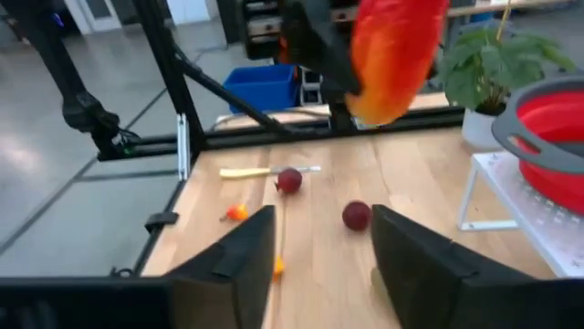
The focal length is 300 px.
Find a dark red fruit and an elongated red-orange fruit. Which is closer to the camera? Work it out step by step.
Dark red fruit: at (358, 214), depth ~ 46.3 cm
Elongated red-orange fruit: at (398, 24), depth ~ 16.1 cm
Compare the depths: 16.1 < 46.3
Closer to the camera: elongated red-orange fruit
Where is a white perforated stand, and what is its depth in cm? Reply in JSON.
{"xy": [552, 227], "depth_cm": 28.1}
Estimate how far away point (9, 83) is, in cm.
435.8
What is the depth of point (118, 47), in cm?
488.4
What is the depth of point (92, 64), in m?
4.39
